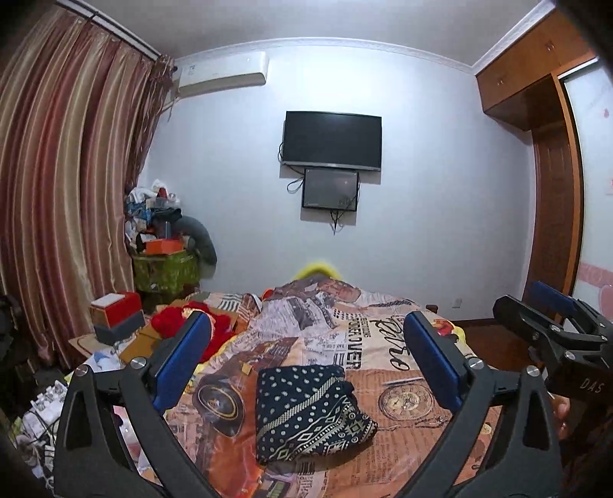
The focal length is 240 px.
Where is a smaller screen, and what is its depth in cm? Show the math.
Location: (330, 189)
Endpoints: (302, 188), (358, 191)
Apparent span = √((358 − 302)² + (191 − 188)²) = 56 px
Actual span ≈ 40.6 cm
Distance from the camera = focal length × actual span ÷ apparent span = 240 × 40.6 ÷ 56 = 174.0 cm
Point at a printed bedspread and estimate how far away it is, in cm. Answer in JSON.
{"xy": [383, 344], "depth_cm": 63.4}
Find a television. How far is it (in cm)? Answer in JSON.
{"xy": [332, 139], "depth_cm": 160.4}
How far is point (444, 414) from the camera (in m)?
0.339
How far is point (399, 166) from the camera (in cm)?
165.0
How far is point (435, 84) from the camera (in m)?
1.497
